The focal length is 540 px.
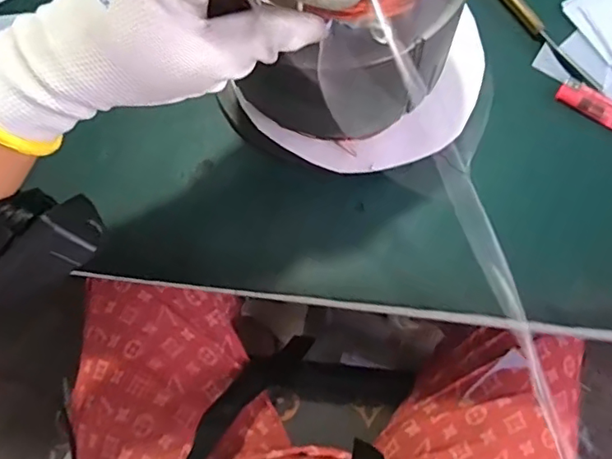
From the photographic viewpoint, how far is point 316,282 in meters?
0.40

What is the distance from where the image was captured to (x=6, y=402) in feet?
3.91

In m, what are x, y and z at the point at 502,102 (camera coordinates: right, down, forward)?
(0.149, -0.096, 0.385)

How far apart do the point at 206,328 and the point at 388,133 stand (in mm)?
338

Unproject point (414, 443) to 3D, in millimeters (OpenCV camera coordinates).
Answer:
(112, 207, 557)

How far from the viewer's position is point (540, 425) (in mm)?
529

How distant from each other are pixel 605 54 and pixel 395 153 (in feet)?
0.63

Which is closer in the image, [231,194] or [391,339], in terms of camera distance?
[231,194]

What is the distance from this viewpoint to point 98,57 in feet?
0.71

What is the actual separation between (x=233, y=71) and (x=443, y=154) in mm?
203

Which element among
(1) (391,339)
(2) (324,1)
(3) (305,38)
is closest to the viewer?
(2) (324,1)

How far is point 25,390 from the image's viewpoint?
1.18m

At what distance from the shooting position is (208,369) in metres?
0.60

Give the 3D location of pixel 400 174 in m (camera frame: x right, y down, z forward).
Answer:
(0.070, -0.040, 0.381)

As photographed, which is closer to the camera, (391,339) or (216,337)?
(216,337)

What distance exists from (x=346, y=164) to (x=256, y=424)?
0.33m

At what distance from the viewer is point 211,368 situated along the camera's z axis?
0.60 m

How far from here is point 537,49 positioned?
0.40 m

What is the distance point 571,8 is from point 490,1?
0.07m

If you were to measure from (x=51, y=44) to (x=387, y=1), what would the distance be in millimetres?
140

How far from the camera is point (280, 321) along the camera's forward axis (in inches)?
42.09

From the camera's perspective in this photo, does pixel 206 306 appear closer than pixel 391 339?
Yes

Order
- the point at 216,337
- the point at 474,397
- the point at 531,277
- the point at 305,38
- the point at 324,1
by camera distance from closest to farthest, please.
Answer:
1. the point at 324,1
2. the point at 305,38
3. the point at 531,277
4. the point at 474,397
5. the point at 216,337
